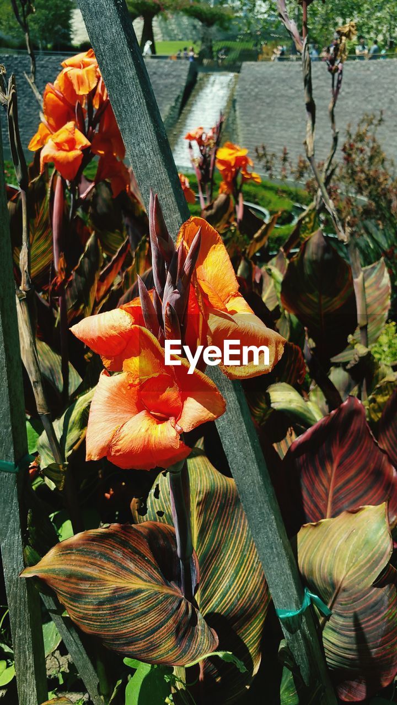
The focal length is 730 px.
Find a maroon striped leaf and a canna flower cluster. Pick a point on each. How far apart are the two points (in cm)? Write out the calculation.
Maroon striped leaf: pixel (128, 592), depth ≈ 65.6 cm
Canna flower cluster: pixel (138, 351), depth ≈ 51.8 cm
Offset in the image plane ≈ 21.8 cm
Depth offset = 65.6 - 51.8 = 13.8 cm
Distance = √(offset in the image plane² + depth offset²) = √(21.8² + 13.8²) = 25.8 cm
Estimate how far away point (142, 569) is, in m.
0.685
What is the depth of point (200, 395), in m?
0.507
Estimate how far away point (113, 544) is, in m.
0.679
